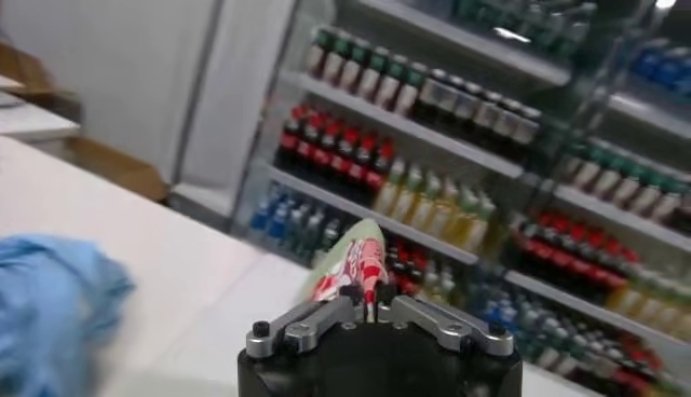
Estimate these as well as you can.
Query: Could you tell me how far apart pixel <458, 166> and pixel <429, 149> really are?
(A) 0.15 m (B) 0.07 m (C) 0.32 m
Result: (A) 0.15 m
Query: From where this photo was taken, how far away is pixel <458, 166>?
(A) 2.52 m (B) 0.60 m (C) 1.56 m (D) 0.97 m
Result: (C) 1.56 m
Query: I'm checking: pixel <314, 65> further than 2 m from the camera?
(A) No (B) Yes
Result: (A) No
